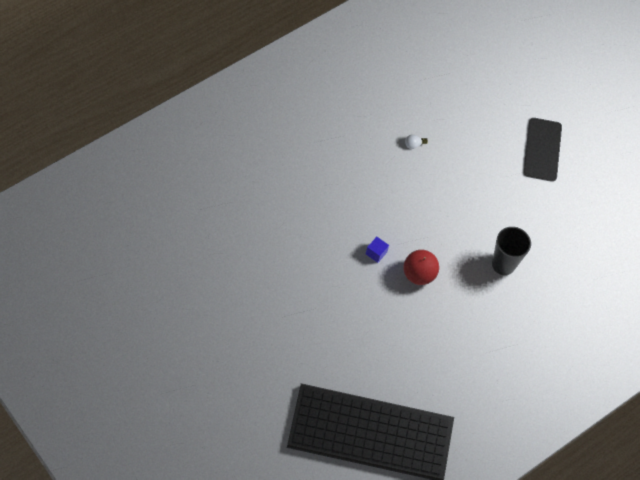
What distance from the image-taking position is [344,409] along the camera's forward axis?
2.90 m

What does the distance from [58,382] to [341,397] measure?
0.54 metres

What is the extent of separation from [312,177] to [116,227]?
416 mm

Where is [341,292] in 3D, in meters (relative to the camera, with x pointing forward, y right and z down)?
(3.032, 0.043, 0.104)

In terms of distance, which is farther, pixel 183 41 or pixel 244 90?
pixel 183 41

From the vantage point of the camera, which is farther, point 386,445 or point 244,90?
point 244,90

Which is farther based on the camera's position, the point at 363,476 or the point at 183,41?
the point at 183,41

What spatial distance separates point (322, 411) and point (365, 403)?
3.33 inches

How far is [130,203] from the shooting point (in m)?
3.08

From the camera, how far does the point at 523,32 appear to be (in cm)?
336.8

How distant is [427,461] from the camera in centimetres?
286.9

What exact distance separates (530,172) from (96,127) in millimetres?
1243

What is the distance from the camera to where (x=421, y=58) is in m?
3.31

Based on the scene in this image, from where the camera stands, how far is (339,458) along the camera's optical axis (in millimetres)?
2865

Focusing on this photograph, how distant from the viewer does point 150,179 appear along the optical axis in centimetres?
310.9

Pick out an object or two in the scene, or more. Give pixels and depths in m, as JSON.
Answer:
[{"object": "keyboard", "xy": [371, 432], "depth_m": 2.884}, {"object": "cube", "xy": [377, 249], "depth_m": 3.048}]

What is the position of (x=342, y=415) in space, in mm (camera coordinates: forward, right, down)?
(2894, 43, 333)

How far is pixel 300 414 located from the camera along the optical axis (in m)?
2.89
